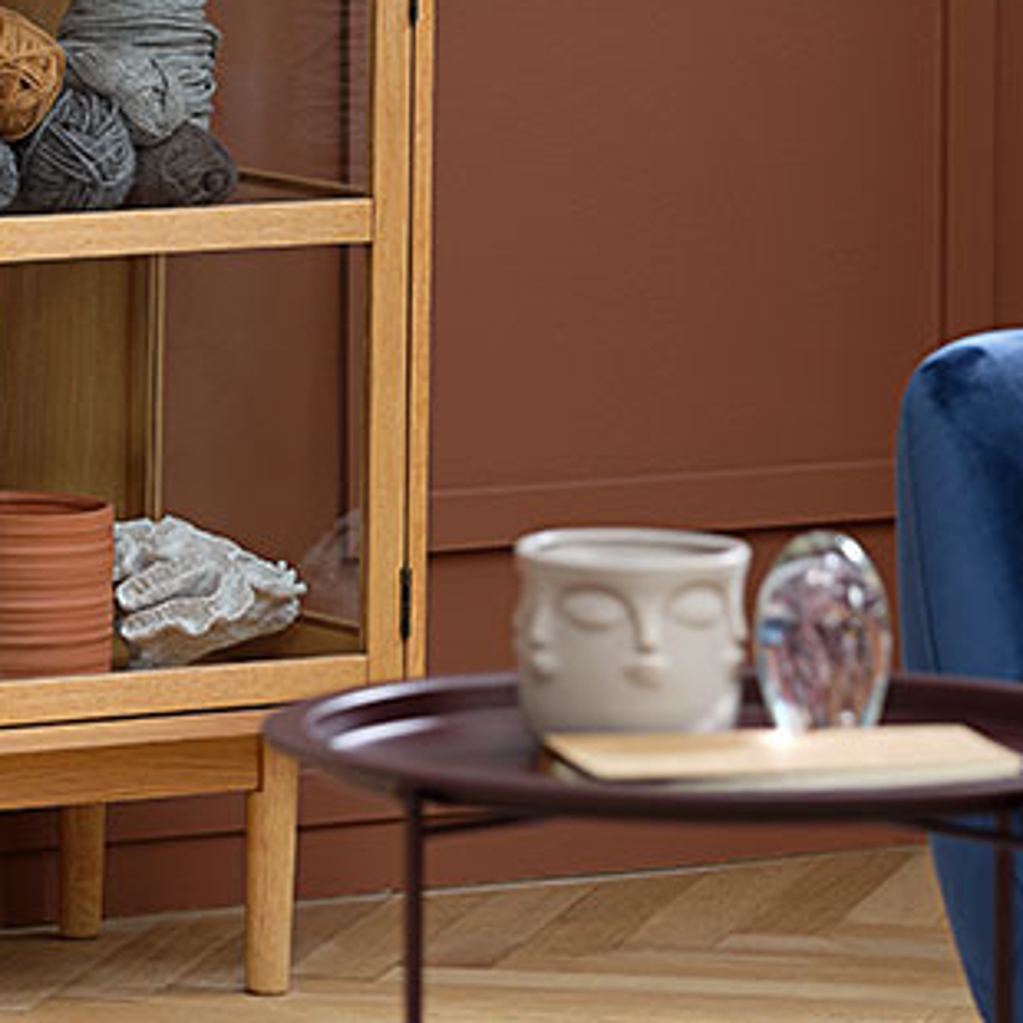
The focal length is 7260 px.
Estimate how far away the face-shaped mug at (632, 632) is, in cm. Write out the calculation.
Opposite edges: (513, 632), (747, 632)
Actual size ≈ 11.2 cm
Apparent size = 747 - 513 = 234 px
Distance = focal length × actual size / apparent size = 7260 × 11.2 / 234 = 347.5 cm
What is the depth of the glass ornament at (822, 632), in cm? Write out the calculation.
Opposite edges: (819, 530), (819, 731)
Actual size ≈ 9.9 cm
Apparent size = 731 - 530 = 201 px
Distance = focal length × actual size / apparent size = 7260 × 9.9 / 201 = 357.6 cm
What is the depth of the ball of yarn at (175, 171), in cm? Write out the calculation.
Opposite edges: (133, 176), (238, 176)
Actual size ≈ 8.5 cm
Apparent size = 238 - 133 = 105 px
Distance = focal length × actual size / apparent size = 7260 × 8.5 / 105 = 587.7 cm
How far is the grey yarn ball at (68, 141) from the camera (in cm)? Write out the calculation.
Opposite edges: (76, 84), (76, 213)
Actual size ≈ 10.2 cm
Apparent size = 213 - 84 = 129 px
Distance = focal length × actual size / apparent size = 7260 × 10.2 / 129 = 574.0 cm
